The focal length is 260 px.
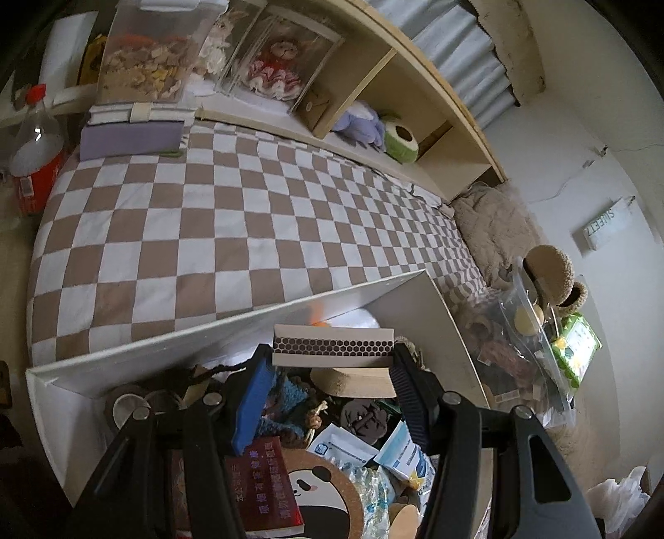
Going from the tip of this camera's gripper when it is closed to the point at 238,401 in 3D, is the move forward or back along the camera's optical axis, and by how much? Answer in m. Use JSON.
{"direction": "back", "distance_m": 0.057}

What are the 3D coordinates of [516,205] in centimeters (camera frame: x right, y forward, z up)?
(81.2, 84.8, 34.3)

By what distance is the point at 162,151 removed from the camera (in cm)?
23.7

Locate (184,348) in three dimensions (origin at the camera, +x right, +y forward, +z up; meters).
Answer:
(-0.065, 0.098, -0.029)

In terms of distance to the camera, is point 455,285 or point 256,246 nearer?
point 256,246

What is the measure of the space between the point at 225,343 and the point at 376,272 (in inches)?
12.36

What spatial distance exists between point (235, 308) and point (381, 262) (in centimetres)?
27.8

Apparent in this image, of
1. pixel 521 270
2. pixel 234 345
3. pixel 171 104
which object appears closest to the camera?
pixel 234 345

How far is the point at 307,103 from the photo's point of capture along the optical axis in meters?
0.44

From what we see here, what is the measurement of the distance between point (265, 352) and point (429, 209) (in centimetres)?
78.0

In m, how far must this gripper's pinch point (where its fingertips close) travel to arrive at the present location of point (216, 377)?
0.08

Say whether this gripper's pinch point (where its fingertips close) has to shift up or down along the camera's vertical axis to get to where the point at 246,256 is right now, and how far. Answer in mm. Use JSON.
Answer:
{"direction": "up", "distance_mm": 64}

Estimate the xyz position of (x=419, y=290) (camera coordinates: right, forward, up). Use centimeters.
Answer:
(9.7, 26.2, -0.7)

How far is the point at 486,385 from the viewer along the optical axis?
0.43 meters

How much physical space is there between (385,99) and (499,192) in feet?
1.96

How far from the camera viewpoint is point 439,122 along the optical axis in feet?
2.68

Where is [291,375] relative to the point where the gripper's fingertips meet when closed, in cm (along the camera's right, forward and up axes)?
(-3.0, 6.1, -3.7)

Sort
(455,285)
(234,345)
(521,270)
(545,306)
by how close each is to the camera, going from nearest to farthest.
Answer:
(234,345) → (545,306) → (521,270) → (455,285)

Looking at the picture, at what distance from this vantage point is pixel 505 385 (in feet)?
1.29

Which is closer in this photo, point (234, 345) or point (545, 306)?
point (234, 345)

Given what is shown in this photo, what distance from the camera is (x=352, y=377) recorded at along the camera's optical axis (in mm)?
184

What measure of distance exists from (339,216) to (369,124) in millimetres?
312

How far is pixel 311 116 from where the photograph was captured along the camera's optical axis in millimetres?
447

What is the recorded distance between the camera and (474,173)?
81.8 cm

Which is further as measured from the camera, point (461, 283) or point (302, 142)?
point (461, 283)

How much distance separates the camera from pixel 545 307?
0.34 m

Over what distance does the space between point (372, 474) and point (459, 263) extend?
69.1 centimetres
